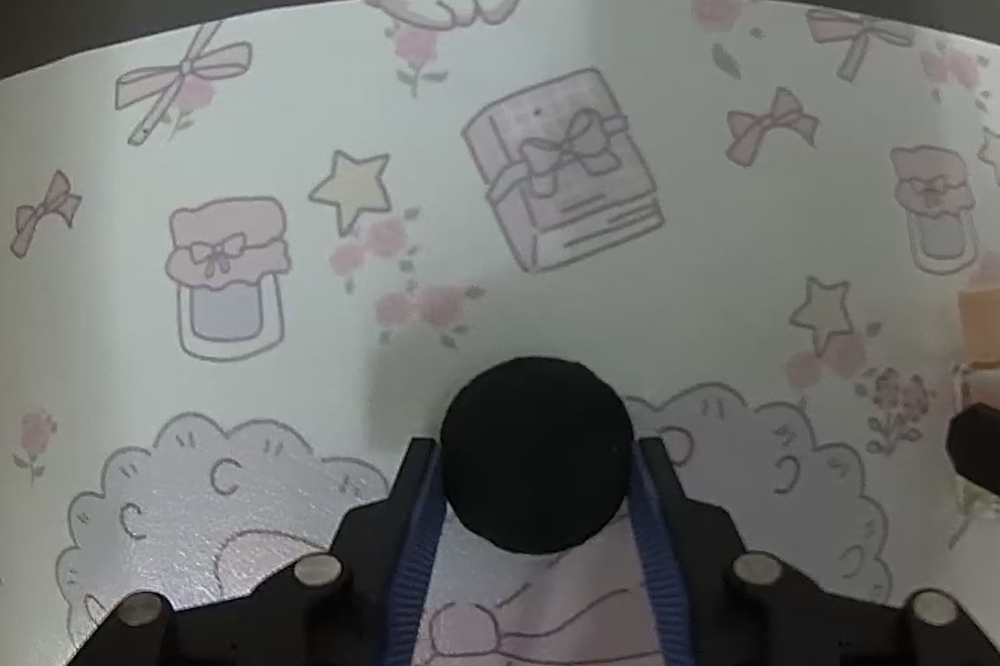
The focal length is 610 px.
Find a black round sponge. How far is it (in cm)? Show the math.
Pixel: (536, 439)
Opposite edges: (442, 455), (631, 455)
Size in the image = 631 - 442 = 189 px
Physical size: about 3.9 cm
Depth = focal length * physical size / size in the image = 610 * 3.9 / 189 = 12.6 cm
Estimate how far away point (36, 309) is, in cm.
11.7
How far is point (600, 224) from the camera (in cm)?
13.2
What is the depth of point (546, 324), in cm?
13.0
